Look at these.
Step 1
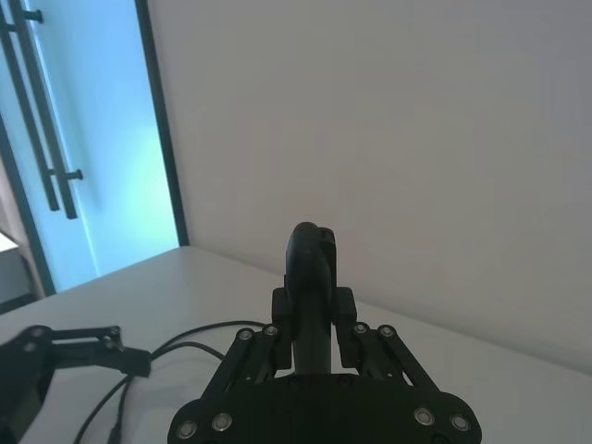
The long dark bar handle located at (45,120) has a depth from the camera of 1198mm.
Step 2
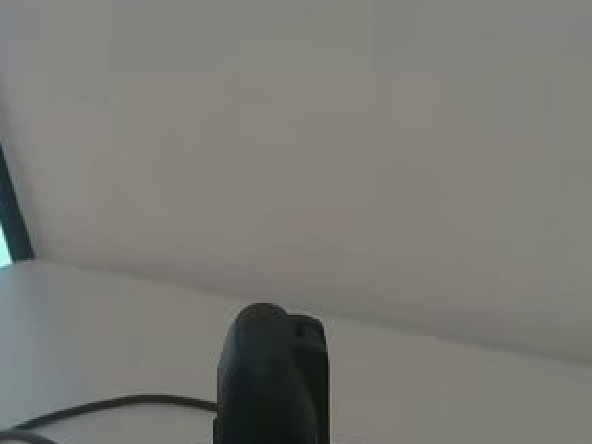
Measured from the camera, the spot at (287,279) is 598mm away.
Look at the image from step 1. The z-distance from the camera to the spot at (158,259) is 735mm.
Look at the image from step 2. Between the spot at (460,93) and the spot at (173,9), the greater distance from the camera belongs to the spot at (173,9).
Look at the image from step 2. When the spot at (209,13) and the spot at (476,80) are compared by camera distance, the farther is the spot at (209,13).
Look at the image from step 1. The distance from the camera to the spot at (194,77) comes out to 666mm.
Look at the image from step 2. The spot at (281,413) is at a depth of 148mm.
